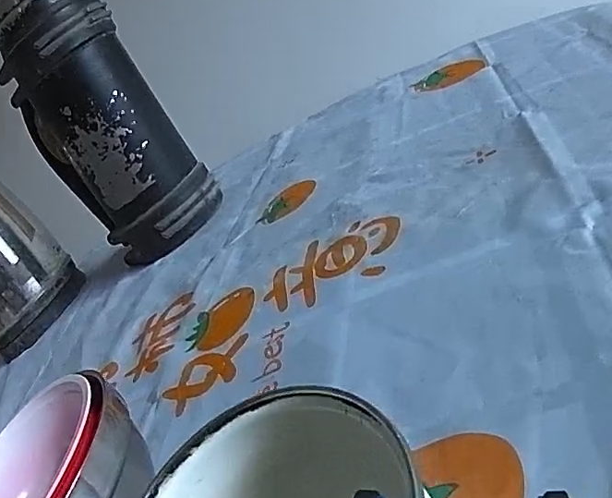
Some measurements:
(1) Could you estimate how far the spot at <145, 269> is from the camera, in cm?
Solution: 57.4cm
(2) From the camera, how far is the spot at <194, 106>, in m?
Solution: 1.907m
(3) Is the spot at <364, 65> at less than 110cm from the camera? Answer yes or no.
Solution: No
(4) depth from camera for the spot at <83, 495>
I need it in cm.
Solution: 18.6cm
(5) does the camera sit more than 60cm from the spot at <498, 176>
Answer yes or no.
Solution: No
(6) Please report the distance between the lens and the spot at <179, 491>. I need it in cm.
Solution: 17.1cm
